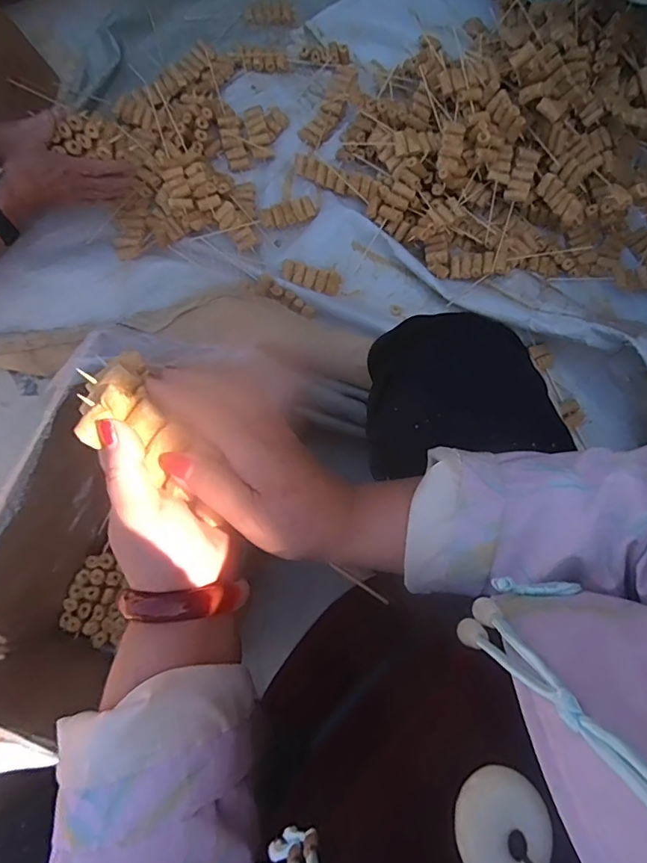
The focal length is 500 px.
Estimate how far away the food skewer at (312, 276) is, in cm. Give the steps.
Edges: (281, 270), (342, 284)
Physical size ≈ 10.6 cm
Apparent size = √((342 − 281)² + (284 − 270)²) = 63 px
Depth = focal length × physical size ÷ apparent size = 500 × 10.6 ÷ 63 = 84.1 cm
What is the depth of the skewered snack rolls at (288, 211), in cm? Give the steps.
Edges: (259, 220), (318, 207)
Physical size ≈ 10.3 cm
Apparent size = √((318 − 259)² + (220 − 207)²) = 60 px
Depth = focal length × physical size ÷ apparent size = 500 × 10.3 ÷ 60 = 85.8 cm
